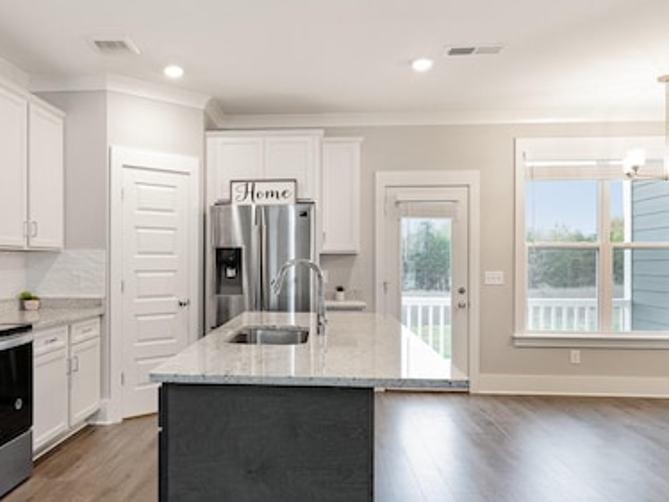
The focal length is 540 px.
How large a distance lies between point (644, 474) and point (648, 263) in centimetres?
267

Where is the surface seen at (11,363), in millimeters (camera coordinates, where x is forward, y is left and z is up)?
(2665, 1700, -592)

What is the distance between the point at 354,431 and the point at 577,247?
4.37 m

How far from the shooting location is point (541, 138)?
5.37 meters

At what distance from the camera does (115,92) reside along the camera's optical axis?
4.04 metres

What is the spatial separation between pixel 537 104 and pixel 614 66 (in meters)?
0.91

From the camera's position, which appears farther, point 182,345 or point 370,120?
point 370,120

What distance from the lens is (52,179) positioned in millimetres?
3782

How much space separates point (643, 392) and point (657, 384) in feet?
0.48

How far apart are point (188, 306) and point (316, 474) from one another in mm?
2982

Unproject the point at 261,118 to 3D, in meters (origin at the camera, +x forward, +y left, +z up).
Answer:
(5.23, 0.73, 1.28)

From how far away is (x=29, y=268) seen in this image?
3.94 meters

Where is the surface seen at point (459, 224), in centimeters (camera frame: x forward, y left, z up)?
(533, -117, 25)

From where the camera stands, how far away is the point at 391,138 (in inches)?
211

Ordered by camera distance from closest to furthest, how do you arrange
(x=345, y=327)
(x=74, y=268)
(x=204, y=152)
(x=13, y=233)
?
1. (x=345, y=327)
2. (x=13, y=233)
3. (x=74, y=268)
4. (x=204, y=152)

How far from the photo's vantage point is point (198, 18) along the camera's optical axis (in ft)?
10.2

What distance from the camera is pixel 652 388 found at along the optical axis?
5.29 m

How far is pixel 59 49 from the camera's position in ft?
11.4

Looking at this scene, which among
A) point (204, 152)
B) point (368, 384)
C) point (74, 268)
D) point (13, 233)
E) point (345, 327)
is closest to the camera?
point (368, 384)

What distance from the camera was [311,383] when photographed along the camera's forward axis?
156 cm

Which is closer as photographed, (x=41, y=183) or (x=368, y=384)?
(x=368, y=384)

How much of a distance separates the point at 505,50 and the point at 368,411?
301 cm

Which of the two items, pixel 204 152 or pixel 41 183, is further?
pixel 204 152
